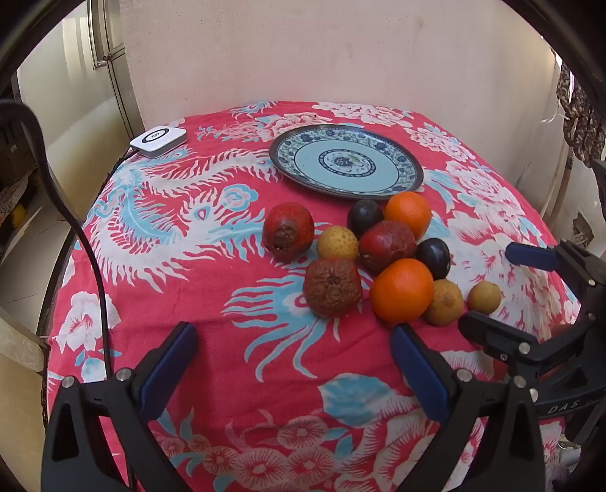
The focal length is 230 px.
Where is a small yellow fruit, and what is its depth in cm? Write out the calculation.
Position in the image: (337, 241)
Opposite edges: (317, 241), (358, 243)
Size in the image = √((358 − 317)² + (243 − 241)²) = 41 px
Real size ≈ 2.3 cm
Distance from the camera = focal length × real size ÷ size in the image = 230 × 2.3 ÷ 41 = 12.9 cm
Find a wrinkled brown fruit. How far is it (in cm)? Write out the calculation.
Position in the image: (333, 284)
Opposite edges: (331, 259), (332, 317)
Size in the image = √((332 − 331)² + (317 − 259)²) = 58 px
Real size ≈ 2.8 cm
Distance from the camera = focal length × real size ÷ size in the image = 230 × 2.8 ÷ 58 = 11.1 cm
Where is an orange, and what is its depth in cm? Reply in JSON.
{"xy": [402, 291], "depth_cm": 9.5}
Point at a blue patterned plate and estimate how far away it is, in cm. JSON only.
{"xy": [345, 161], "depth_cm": 20.8}
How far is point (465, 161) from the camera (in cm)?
25.0
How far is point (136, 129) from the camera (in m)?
1.354
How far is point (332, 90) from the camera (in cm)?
33.1
